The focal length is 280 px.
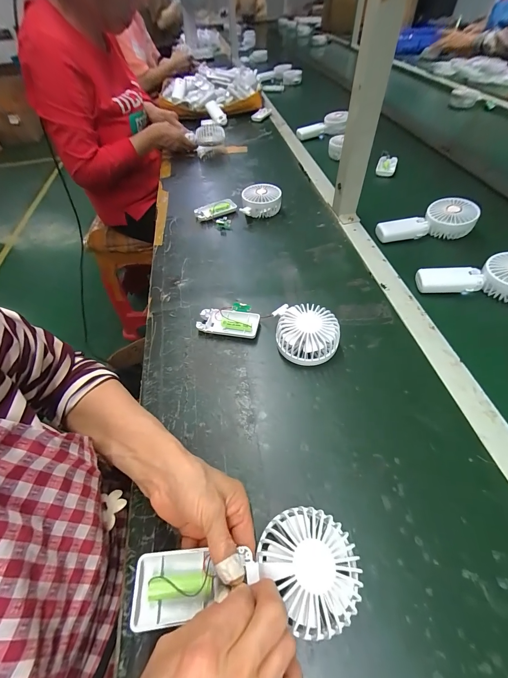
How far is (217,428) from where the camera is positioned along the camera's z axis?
34.9 centimetres

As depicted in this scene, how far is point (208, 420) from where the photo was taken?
35.6 centimetres

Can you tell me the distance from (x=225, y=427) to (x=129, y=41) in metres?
1.529

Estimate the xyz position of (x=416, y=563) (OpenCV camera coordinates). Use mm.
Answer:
(151, 209, 261)

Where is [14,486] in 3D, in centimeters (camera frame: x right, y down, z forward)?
(-16.3, 10.0, 19.1)

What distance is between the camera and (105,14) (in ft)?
1.912

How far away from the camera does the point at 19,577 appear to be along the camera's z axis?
17.5cm

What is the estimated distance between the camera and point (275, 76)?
1180 millimetres

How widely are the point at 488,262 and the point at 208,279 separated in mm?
482

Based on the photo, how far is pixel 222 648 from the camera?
16.6 centimetres

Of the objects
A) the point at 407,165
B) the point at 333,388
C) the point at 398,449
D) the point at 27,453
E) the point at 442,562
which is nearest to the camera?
the point at 27,453

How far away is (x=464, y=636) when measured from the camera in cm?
23.1

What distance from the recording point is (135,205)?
2.691ft

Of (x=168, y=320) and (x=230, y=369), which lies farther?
(x=168, y=320)

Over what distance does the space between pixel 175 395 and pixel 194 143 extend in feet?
2.539

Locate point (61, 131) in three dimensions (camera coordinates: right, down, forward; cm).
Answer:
(-42.7, -45.9, 62.0)

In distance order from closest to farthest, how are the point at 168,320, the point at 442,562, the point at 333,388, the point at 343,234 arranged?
1. the point at 442,562
2. the point at 333,388
3. the point at 168,320
4. the point at 343,234

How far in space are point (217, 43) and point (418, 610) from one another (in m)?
2.361

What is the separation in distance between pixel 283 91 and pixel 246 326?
4.331 ft

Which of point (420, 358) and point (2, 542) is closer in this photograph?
point (2, 542)

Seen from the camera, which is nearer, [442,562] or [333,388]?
[442,562]

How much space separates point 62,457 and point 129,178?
75.5cm

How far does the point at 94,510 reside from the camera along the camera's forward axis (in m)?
0.238
